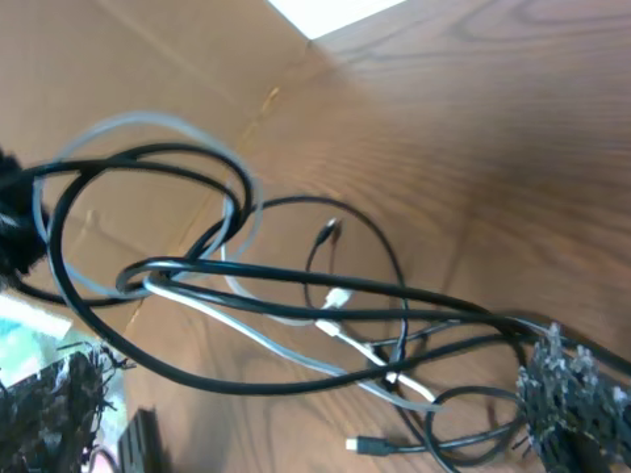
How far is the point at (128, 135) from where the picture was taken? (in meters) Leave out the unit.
0.845

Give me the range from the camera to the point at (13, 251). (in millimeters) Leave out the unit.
143

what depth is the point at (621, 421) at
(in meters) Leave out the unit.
0.068

